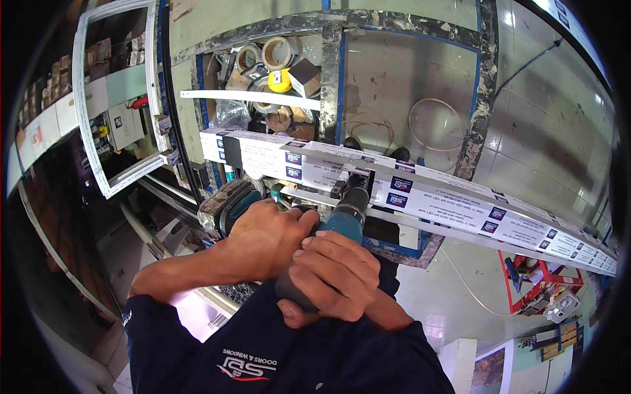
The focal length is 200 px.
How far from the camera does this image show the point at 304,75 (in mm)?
370

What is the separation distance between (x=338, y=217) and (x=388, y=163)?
0.659 feet

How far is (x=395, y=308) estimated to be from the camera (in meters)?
0.334

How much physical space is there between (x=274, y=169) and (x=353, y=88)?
82.1 centimetres

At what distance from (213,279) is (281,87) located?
0.467 meters

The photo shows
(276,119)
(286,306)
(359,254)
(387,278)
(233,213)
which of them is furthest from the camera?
(276,119)

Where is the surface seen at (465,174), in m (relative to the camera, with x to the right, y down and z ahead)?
(0.328, -0.038, 0.361)

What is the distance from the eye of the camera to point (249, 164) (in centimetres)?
53.4

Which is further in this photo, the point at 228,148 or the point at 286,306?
the point at 228,148

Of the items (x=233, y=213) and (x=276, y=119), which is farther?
(x=276, y=119)

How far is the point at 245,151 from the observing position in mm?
515

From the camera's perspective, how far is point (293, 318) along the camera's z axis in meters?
0.174

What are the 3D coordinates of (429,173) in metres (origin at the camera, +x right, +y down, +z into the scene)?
(0.231, -0.039, 0.373)

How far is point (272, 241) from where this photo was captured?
220 millimetres

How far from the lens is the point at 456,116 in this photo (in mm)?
873

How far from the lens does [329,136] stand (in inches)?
18.01

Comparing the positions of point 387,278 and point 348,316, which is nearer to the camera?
point 348,316

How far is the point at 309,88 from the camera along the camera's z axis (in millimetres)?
463

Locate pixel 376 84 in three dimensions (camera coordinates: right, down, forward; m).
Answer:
(0.327, -0.606, 0.985)

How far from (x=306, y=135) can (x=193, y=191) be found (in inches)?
24.57

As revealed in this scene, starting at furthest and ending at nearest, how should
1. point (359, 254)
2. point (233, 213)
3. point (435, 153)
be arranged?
point (435, 153) → point (233, 213) → point (359, 254)

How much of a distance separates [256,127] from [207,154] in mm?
188

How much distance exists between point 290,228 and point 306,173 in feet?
0.855
